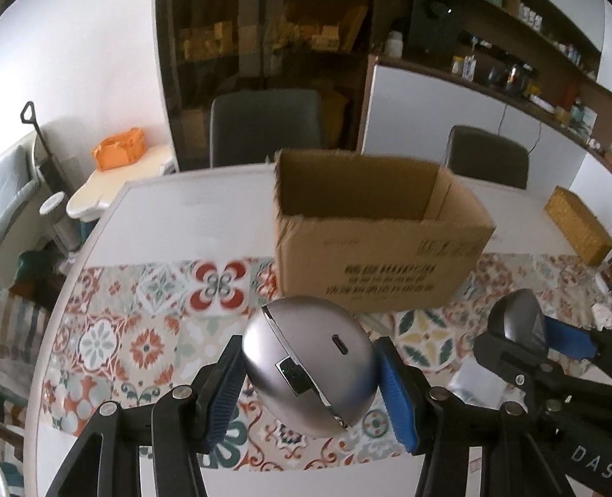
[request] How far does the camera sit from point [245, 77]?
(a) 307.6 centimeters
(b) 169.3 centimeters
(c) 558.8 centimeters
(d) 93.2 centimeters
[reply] (d)
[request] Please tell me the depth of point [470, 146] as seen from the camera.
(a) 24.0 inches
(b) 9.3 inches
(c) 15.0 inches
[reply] (a)
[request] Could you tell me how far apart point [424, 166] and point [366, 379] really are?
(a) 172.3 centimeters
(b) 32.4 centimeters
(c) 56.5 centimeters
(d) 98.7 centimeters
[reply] (b)
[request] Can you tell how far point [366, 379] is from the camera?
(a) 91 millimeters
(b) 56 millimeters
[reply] (a)
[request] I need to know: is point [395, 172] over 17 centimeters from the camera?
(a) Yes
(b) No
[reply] (a)
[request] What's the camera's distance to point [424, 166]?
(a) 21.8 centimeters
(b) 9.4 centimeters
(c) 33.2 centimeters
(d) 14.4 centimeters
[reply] (c)
